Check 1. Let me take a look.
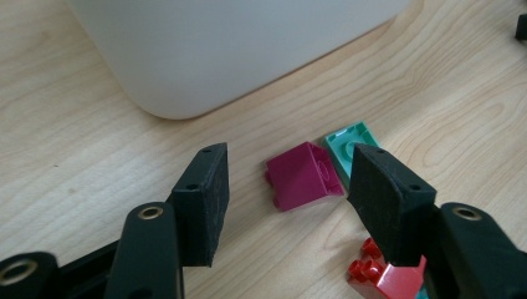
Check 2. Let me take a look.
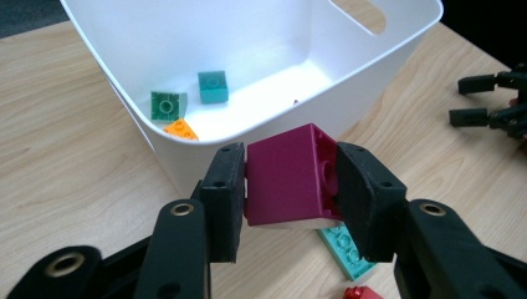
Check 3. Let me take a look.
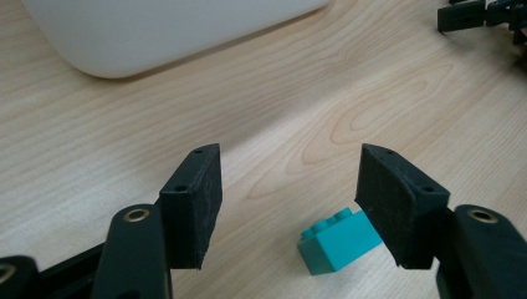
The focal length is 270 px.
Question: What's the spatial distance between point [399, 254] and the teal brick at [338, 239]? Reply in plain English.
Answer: Estimated: 58mm.

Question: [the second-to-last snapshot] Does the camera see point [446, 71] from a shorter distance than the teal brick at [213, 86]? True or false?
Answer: false

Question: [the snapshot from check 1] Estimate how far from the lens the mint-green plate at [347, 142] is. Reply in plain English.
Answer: I'd estimate 176mm.

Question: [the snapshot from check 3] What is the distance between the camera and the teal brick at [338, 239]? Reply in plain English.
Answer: Depth: 133mm.

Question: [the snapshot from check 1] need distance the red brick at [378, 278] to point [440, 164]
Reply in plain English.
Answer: Best guess: 111mm.

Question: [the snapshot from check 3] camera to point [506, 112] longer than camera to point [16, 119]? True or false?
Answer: true

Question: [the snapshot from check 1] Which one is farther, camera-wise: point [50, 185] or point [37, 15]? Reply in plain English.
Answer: Point [37, 15], it's more distant.

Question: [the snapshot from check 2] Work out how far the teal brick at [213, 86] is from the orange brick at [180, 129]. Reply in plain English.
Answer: Close to 67mm.

